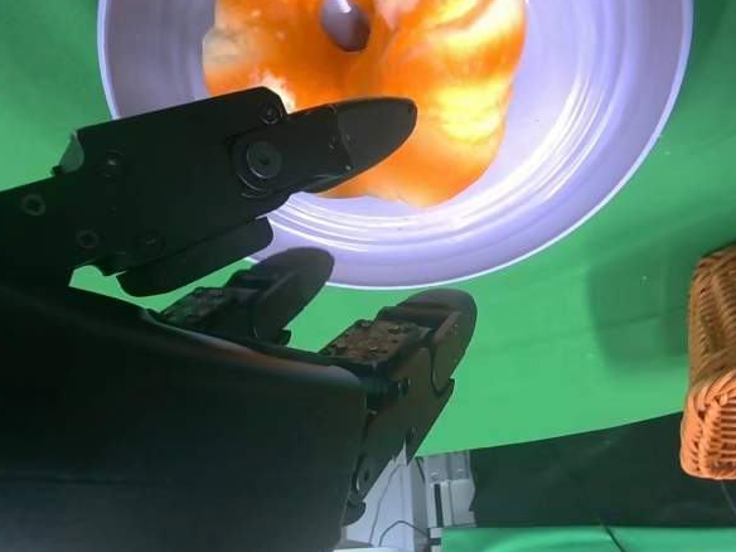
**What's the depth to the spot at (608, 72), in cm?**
17.5 cm

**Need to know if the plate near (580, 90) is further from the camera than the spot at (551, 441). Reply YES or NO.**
NO

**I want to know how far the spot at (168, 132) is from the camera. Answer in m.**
0.097 m

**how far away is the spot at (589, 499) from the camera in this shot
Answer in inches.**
28.0 in

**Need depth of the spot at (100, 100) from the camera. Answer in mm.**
198 mm

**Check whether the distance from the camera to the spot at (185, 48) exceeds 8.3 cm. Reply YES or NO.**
YES

